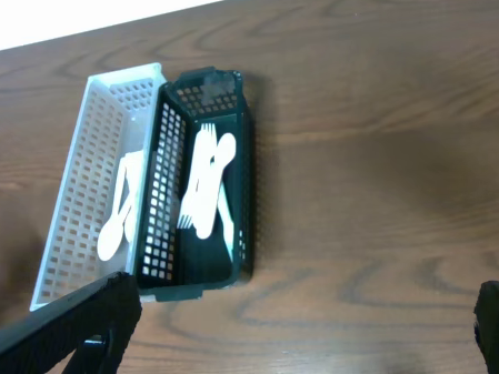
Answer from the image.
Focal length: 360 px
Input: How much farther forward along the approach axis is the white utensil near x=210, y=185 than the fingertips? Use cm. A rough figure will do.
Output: 38 centimeters
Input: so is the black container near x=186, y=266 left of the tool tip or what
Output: yes
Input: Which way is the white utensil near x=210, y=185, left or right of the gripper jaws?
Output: left
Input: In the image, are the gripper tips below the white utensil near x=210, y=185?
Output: yes
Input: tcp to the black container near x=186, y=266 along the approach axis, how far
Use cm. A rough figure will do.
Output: 31 centimeters
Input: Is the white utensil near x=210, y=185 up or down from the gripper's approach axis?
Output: down
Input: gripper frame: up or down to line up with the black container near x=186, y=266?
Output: down
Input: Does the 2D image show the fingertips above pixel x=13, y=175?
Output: no
